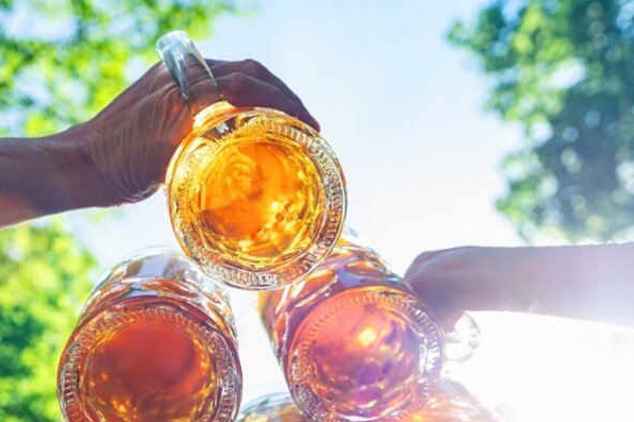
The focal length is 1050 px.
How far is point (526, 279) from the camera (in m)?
0.637
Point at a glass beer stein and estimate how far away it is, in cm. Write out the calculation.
Position in the image: (248, 183)
Edges: (167, 34), (299, 276)
Apparent span = √((299 - 167)² + (276 - 34)²) = 276 px
Real span ≈ 14.5 cm
Distance = focal length × real span / apparent span = 1050 × 14.5 / 276 = 55.2 cm
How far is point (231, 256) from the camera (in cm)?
55.8
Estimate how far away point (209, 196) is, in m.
0.549
